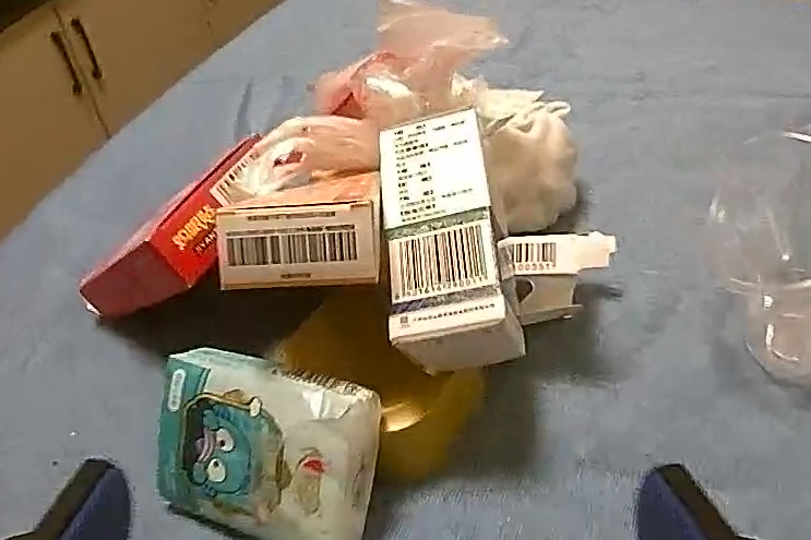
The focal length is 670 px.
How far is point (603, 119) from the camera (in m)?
0.375
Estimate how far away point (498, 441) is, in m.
0.226
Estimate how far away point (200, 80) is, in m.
0.533
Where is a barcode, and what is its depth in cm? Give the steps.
Position in the image: (336, 242)
Endpoints: (226, 254), (357, 243)
Size in the image = sqrt((357 - 226)^2 + (254 - 243)^2) = 131 px
Actual size ≈ 3.7 cm
Depth = focal length * actual size / size in the image = 670 * 3.7 / 131 = 18.9 cm
